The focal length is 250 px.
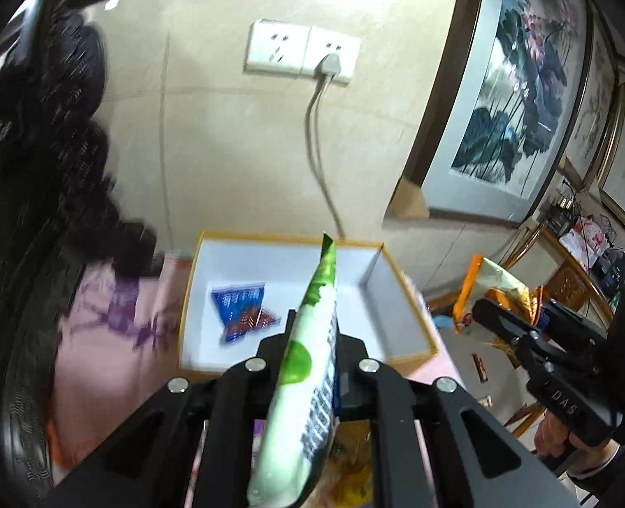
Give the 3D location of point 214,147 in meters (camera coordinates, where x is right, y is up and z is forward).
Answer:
(-0.163, 0.178, 0.373)

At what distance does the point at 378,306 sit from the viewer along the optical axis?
0.462 metres

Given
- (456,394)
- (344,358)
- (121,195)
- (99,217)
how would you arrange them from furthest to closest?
1. (121,195)
2. (99,217)
3. (344,358)
4. (456,394)

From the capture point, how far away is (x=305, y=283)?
0.489 meters

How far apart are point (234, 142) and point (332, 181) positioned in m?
0.201

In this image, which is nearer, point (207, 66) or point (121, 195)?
point (207, 66)

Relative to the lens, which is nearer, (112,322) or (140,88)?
(140,88)

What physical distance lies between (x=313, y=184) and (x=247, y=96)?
208 millimetres

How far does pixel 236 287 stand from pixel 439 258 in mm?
638

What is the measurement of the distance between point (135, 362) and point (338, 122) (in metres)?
0.514

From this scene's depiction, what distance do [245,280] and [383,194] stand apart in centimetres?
33.9

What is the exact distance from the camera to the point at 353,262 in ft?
1.534

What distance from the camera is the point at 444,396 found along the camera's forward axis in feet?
0.199

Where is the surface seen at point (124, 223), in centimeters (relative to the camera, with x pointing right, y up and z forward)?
(-31.7, 5.1, 33.9)

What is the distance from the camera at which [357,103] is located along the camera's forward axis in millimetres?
380

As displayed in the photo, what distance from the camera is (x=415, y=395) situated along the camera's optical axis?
0.071 m

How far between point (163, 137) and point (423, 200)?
0.514 meters

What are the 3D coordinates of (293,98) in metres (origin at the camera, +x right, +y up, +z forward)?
(-0.030, 0.250, 0.351)

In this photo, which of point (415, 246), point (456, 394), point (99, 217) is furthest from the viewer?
point (415, 246)

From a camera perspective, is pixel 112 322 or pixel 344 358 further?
pixel 112 322

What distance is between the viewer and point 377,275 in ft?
1.542

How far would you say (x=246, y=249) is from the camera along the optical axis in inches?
15.94

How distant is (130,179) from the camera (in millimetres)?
358
